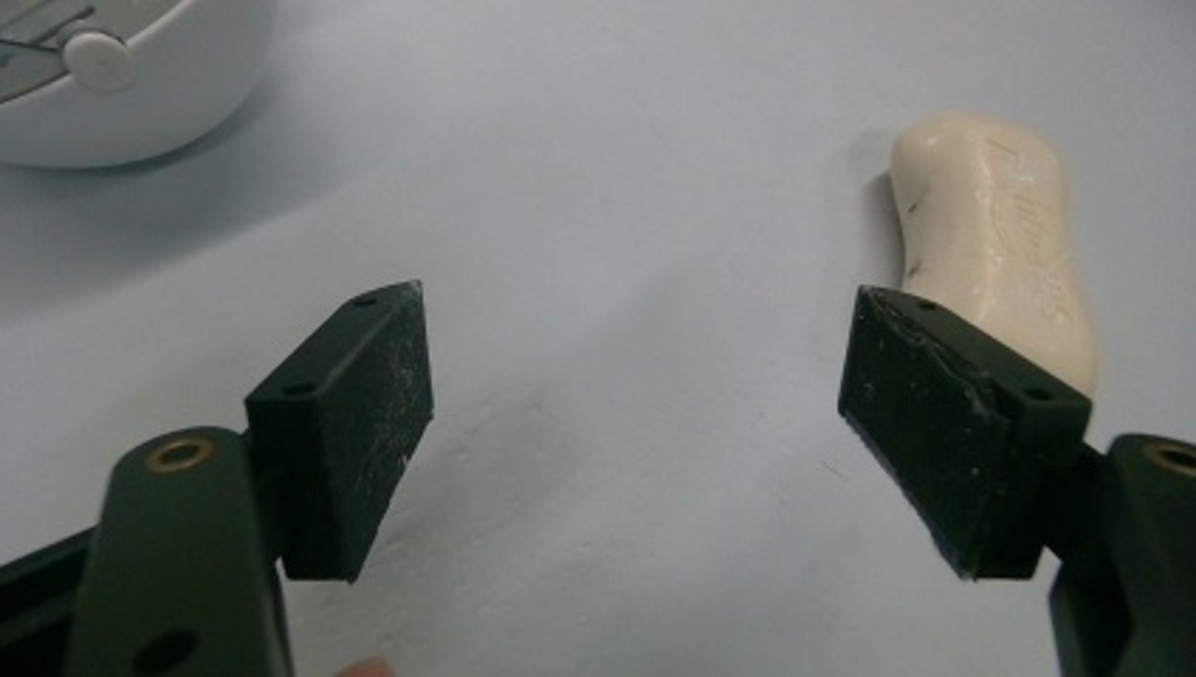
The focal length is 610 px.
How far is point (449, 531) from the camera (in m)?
0.128
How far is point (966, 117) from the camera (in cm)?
17.2
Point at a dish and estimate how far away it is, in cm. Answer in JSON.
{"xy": [119, 71], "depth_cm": 11.1}
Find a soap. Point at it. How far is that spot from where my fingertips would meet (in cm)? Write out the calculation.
Where the fingertips would meet: pixel (625, 312), depth ≈ 10.8 cm
Soap: pixel (1005, 241), depth ≈ 15.3 cm
Ahead = object depth − fingertip depth = 15.3 − 10.8 = 4.5 cm
Right of the fingertips ≈ 9.8 cm
Down from the fingertips ≈ -2.0 cm
Distance = √(ahead² + right² + down²) = √(4.5² + 9.8² + (-2.0)²) = 11.0 cm
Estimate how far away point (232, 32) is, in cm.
12.6
